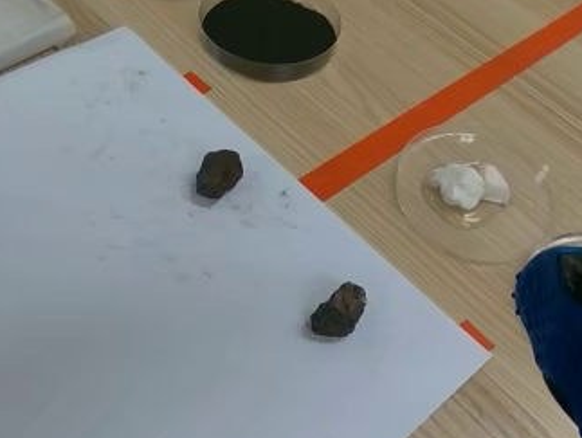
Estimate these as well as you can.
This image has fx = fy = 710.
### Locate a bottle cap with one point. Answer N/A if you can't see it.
N/A

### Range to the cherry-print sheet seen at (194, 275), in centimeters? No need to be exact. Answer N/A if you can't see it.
N/A

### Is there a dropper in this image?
Nope.

